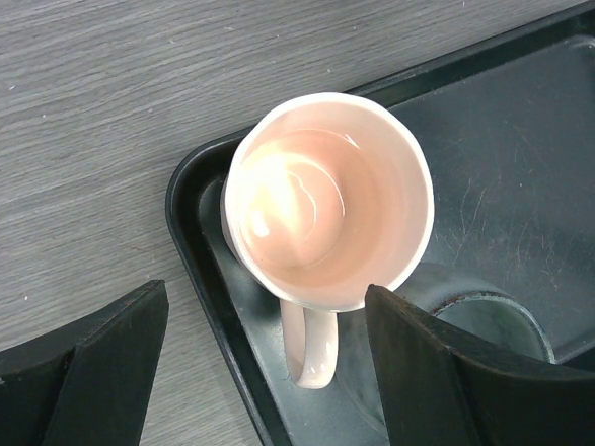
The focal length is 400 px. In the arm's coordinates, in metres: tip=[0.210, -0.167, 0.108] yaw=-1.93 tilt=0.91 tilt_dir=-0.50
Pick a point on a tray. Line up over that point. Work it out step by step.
Tray: pixel (499, 112)
Where the gripper would land: (262, 288)
Error right in the picture ≈ 0.175 m
Error up in the picture ≈ 0.112 m
Picture right, in the arm's axes = (cos(yaw), sin(yaw)) = (cos(-1.93), sin(-1.93)) = (-0.352, -0.936)
Picture up, in the arm's axes = (-sin(yaw), cos(yaw)) = (0.936, -0.352)
Move = error right × picture right + error up × picture up = 0.175 × (-0.352, -0.936) + 0.112 × (0.936, -0.352) = (0.043, -0.203) m
Target = tip + move = (0.210, -0.167) + (0.043, -0.203) = (0.253, -0.370) m
Distance to move = √(0.043² + (-0.203)²) = 0.208 m
Lined up before the move (within 0.02 m)? 0.208 ≥ 0.02, so no
